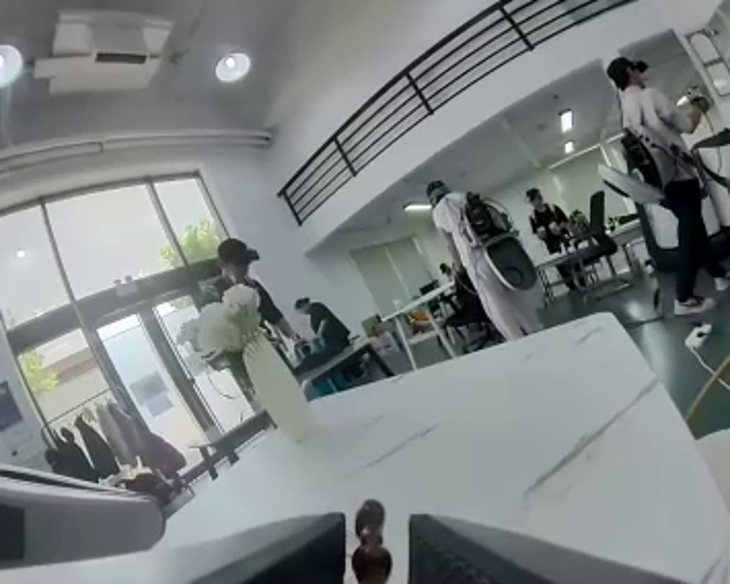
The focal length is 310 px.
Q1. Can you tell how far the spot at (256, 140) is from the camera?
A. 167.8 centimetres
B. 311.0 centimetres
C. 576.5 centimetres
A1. C

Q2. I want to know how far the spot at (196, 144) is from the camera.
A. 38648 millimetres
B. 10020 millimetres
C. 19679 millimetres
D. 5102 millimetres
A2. D

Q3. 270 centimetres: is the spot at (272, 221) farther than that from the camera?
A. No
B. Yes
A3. B

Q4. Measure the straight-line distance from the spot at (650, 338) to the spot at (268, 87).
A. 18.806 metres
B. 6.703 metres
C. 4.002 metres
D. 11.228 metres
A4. B

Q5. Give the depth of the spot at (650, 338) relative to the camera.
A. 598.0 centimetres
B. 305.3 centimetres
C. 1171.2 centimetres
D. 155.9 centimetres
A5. D

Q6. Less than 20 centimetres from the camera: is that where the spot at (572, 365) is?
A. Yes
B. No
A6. B

